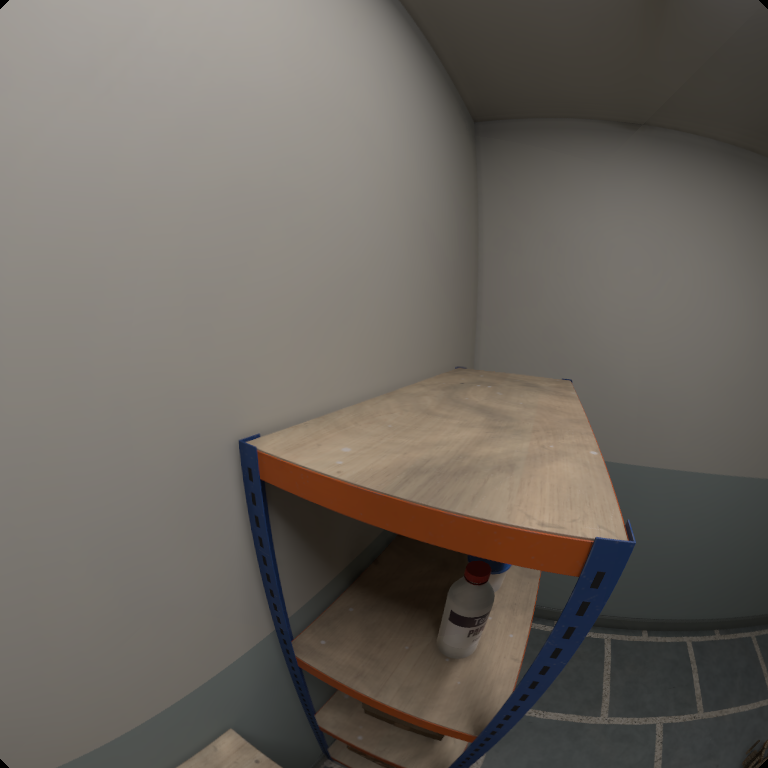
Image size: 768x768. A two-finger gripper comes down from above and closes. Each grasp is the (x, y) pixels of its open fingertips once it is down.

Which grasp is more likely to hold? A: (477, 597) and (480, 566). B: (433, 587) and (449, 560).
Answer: A

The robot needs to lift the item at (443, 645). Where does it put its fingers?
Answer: [[455, 576], [492, 575]]

